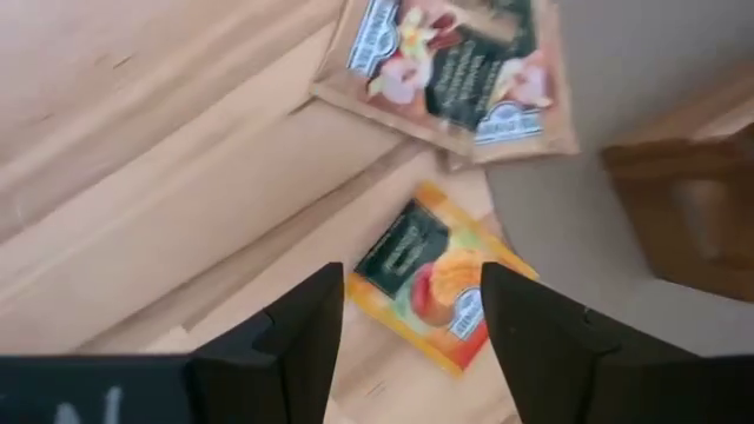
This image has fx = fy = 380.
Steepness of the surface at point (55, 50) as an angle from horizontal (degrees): 1
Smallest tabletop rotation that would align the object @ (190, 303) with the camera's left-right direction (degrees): 32
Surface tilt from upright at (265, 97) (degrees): 90
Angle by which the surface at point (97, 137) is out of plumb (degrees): 89
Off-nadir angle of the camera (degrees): 10
